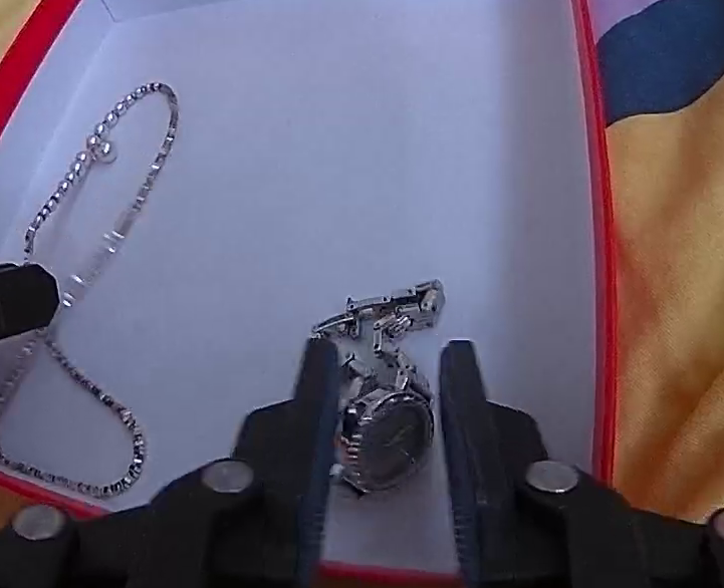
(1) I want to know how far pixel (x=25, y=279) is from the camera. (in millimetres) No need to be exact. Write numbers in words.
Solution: One hundred fifty-eight millimetres
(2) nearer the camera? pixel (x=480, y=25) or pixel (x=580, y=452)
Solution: Pixel (x=580, y=452)
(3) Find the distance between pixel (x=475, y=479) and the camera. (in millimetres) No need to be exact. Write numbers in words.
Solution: Eighty-six millimetres
